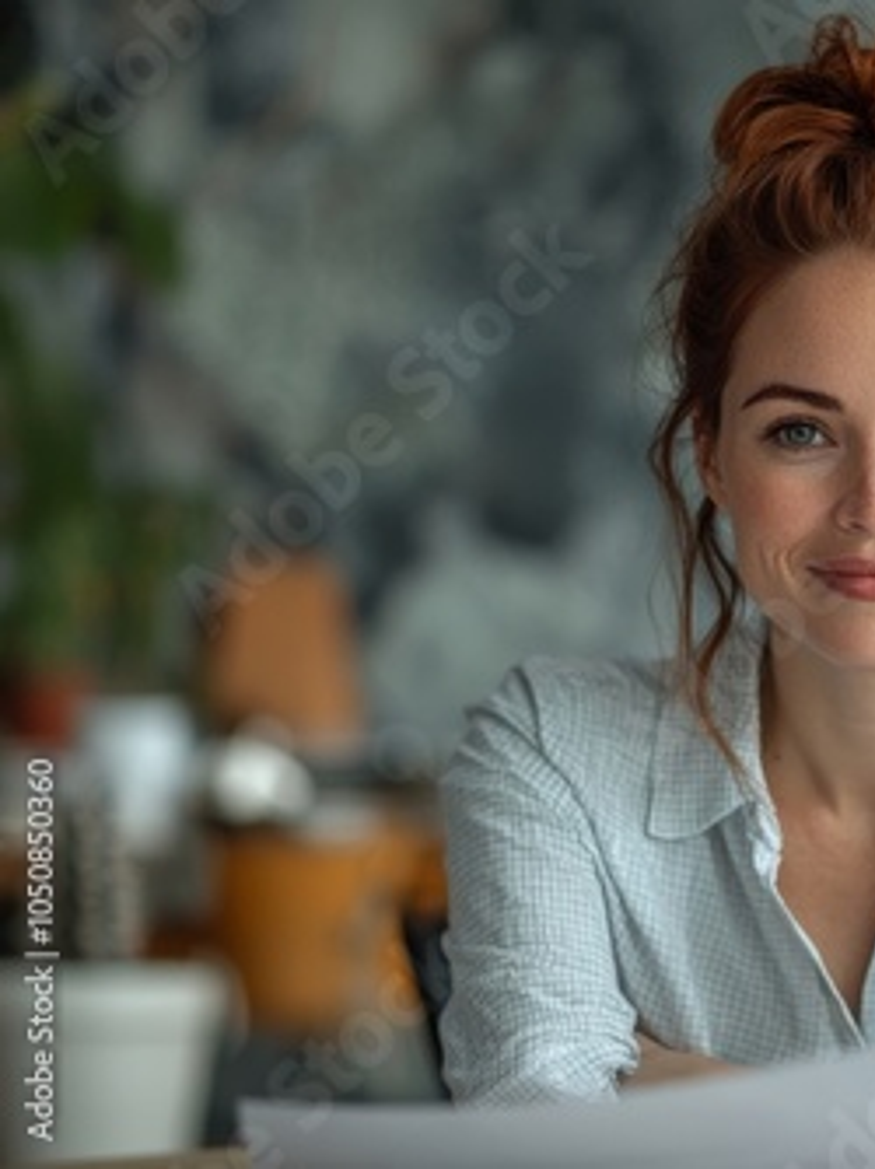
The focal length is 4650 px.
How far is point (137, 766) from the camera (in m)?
5.949
